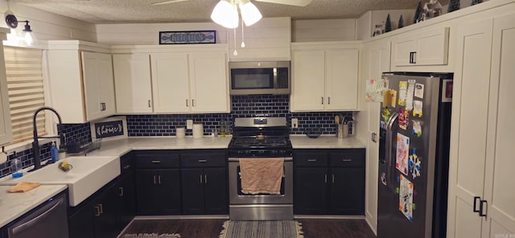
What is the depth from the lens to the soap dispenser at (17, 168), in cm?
299.2
